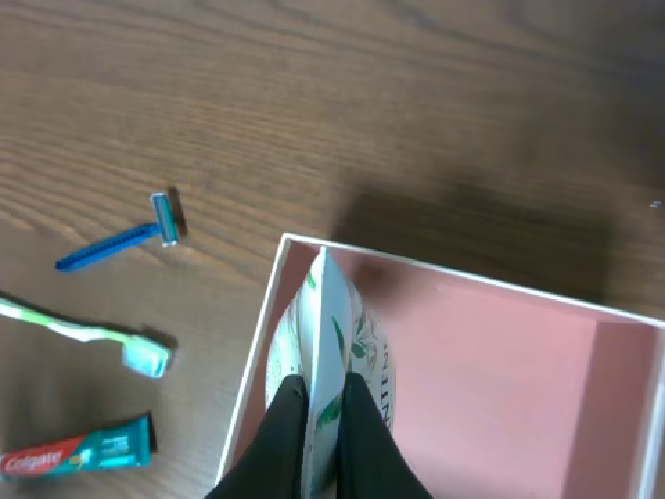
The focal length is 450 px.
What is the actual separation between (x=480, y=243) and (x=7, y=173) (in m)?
0.415

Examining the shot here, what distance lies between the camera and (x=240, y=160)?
35.6 centimetres

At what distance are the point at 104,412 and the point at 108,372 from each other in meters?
0.031

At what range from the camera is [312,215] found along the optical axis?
339mm

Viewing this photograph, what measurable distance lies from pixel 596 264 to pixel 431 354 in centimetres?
12.2

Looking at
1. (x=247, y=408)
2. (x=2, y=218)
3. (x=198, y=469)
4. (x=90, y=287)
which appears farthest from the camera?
(x=2, y=218)

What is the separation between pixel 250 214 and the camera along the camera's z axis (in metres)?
0.349

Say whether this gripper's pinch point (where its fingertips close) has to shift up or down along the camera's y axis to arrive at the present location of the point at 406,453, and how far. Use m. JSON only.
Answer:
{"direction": "down", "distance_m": 0.103}

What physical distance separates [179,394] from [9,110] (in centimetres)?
31.4

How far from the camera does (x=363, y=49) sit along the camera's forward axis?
34.8cm

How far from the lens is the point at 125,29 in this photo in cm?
39.5

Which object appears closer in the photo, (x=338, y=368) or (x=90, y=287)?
(x=338, y=368)

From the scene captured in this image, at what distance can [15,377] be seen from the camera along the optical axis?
1.215 ft

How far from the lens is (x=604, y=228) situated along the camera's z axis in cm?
29.9

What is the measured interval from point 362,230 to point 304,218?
0.045 m

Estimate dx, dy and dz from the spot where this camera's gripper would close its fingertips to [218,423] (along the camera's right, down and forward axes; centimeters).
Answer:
(-8.2, 9.5, 23.7)

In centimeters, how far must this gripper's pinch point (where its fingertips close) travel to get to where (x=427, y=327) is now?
22.8

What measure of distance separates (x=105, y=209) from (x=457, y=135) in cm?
29.1

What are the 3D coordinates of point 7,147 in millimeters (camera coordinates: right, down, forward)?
(-302, -95, 405)

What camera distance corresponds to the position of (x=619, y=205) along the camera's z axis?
29.9 cm

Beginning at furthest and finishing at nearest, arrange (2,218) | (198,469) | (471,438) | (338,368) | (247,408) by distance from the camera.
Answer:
(2,218)
(198,469)
(471,438)
(247,408)
(338,368)

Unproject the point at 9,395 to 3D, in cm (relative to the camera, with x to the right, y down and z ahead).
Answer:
(-27.4, 12.4, 36.9)

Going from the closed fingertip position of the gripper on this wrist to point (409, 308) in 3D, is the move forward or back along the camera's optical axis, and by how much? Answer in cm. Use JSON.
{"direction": "forward", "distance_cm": 22.1}

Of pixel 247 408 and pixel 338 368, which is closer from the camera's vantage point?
pixel 338 368

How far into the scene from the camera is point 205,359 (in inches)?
13.39

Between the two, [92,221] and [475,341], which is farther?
[92,221]

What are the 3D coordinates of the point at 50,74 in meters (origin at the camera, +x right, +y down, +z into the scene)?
(-0.262, -0.163, 0.406)
